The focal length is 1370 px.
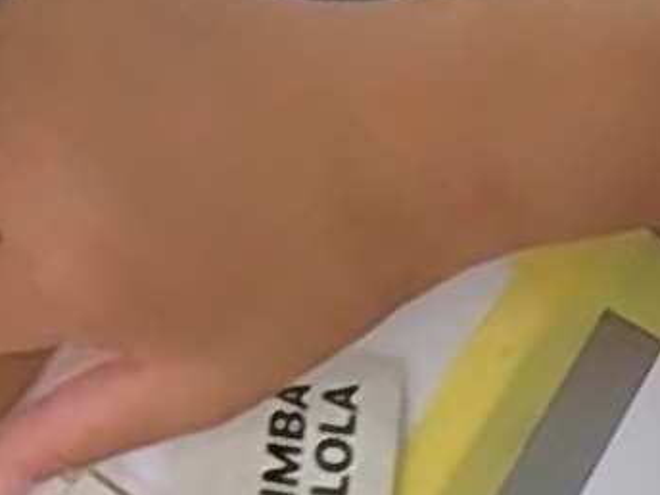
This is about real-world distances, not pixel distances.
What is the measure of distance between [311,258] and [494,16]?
0.06 metres

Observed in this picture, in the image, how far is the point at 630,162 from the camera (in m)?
0.28

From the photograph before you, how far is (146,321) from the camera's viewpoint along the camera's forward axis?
0.26m

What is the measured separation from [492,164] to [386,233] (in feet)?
0.08

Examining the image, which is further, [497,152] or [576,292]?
[576,292]

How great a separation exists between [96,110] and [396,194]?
6.0cm

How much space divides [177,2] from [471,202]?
6.9 cm

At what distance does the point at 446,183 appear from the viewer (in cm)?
26.9

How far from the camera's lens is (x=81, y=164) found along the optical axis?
0.25 metres

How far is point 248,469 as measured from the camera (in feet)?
1.02

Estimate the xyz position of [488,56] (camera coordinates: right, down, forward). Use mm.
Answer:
(30, -37, 271)

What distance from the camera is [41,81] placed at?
26.1 cm

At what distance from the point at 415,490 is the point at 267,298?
7.2cm

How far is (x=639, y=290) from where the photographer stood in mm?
339

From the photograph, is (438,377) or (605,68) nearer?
(605,68)

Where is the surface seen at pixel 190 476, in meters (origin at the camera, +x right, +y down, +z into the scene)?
(-0.032, 0.053, 0.314)

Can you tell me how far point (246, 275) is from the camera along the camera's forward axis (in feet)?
0.86

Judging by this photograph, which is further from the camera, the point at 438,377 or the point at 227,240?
the point at 438,377

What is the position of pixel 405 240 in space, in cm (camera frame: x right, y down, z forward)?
(1.5, -0.1, 27.1)

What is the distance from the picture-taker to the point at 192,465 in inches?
12.42
